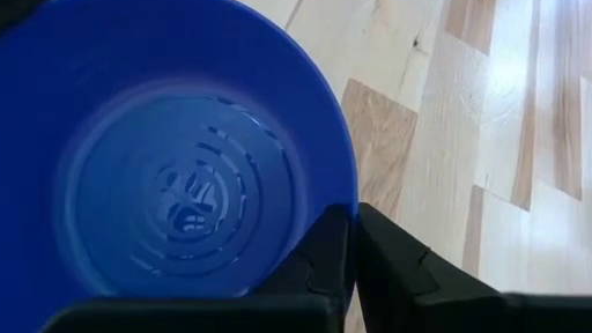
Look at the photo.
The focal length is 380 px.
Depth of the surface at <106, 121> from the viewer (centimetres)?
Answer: 14.4cm.
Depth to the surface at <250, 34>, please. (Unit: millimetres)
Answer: 122mm.
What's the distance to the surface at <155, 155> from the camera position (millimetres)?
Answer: 147mm.
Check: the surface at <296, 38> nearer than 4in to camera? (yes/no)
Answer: No.
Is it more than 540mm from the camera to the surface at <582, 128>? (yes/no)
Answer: No.
